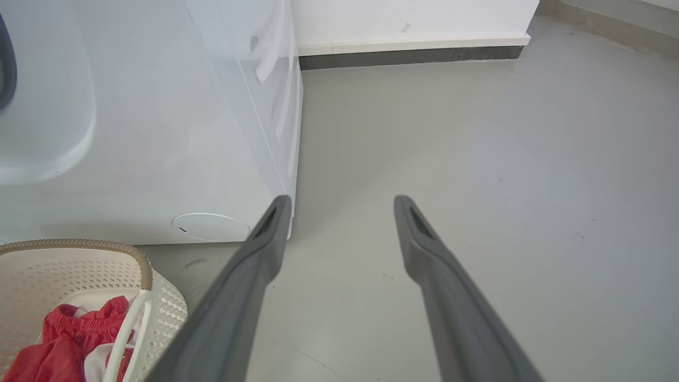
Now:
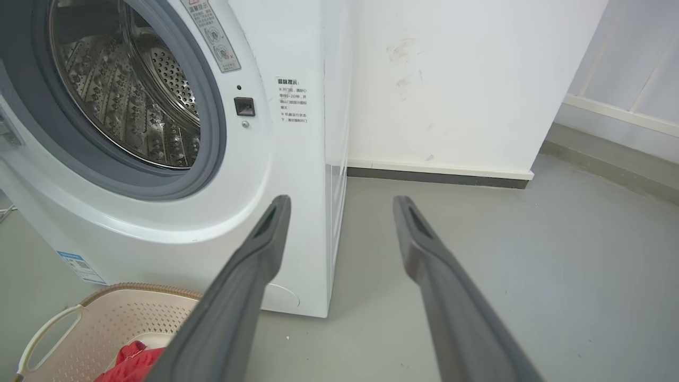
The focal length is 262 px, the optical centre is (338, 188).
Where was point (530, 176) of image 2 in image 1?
[526, 40]
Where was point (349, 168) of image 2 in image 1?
[302, 58]
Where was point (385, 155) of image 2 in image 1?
[347, 32]
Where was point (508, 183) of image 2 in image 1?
[500, 52]
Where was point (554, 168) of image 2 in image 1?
[551, 31]
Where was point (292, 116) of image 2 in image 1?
out of view
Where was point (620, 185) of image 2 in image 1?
[623, 46]
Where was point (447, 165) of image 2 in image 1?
[426, 36]
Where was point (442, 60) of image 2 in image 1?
out of view
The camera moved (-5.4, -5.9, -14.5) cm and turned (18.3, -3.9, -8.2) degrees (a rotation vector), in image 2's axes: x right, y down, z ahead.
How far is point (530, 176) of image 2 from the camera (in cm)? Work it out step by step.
In image 1: (526, 40)
Lens distortion: too large to triangulate
Depth ≈ 93.3 cm
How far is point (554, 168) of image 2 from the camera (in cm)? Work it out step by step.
In image 1: (551, 31)
Lens distortion: too large to triangulate
Depth ≈ 108.6 cm
